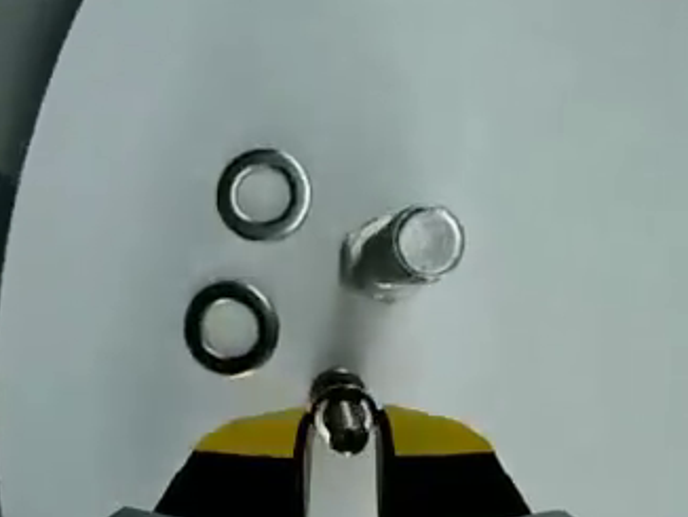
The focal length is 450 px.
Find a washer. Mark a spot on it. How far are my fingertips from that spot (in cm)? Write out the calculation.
Where the fingertips would meet: pixel (363, 396), depth ~ 12.8 cm
Washer: pixel (243, 224), depth ~ 16.7 cm
Forward = object depth - fingertip depth = 16.7 - 12.8 = 3.9 cm
Right of the fingertips ~ -4.3 cm
Down from the fingertips ~ -5.1 cm
Total distance = sqrt(forward**2 + right**2 + down**2) = sqrt(3.9**2 + (-4.3)**2 + (-5.1)**2) = 7.7 cm
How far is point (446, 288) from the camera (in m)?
0.17
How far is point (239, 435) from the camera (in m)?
0.09
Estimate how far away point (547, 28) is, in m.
0.19
